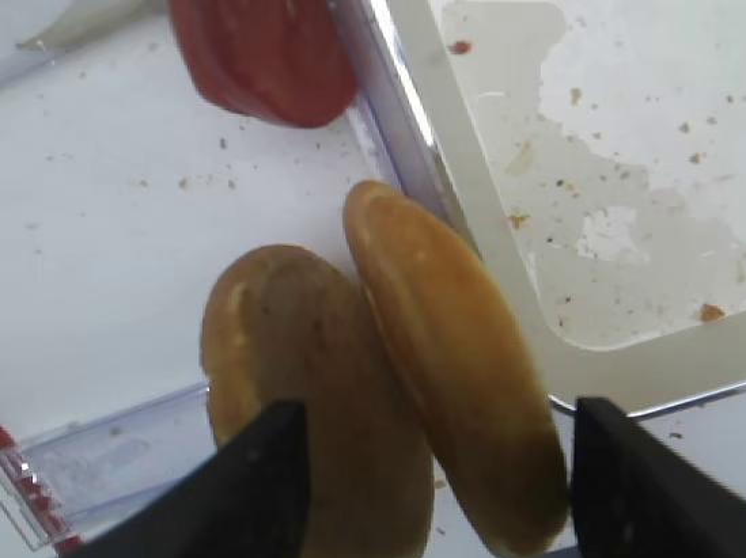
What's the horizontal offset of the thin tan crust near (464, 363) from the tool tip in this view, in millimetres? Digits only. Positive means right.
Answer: 4
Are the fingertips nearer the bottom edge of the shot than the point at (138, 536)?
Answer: no
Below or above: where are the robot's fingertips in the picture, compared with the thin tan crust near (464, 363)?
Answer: below
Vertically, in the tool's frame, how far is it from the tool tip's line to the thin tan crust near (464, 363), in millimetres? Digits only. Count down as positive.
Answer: -18
